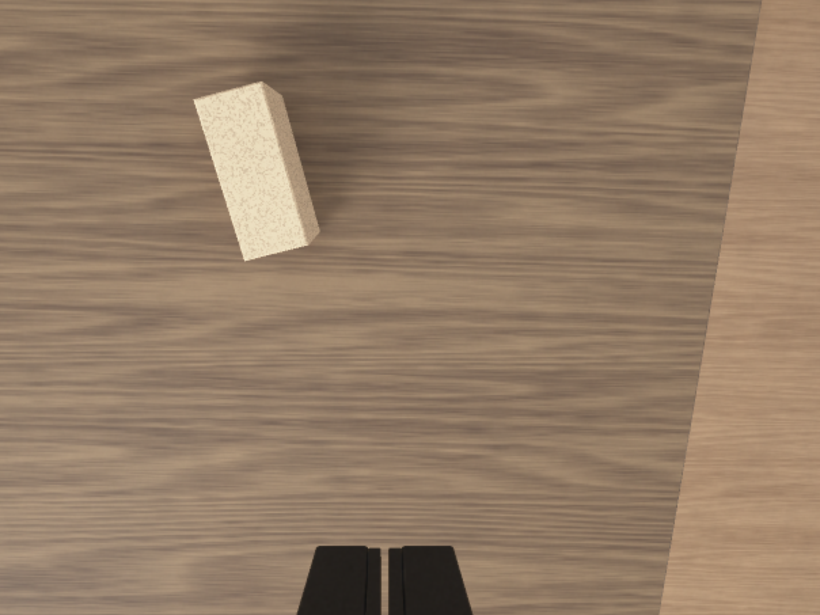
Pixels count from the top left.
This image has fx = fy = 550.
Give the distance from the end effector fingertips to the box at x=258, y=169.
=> 19.7 centimeters.
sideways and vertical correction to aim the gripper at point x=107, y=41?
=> Left by 14.0 centimeters / up by 12.5 centimeters.
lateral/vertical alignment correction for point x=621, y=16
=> Right by 12.0 centimeters / up by 13.8 centimeters.
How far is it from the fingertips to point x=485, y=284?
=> 24.1 centimeters.
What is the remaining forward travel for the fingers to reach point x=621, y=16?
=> 23.2 centimeters.
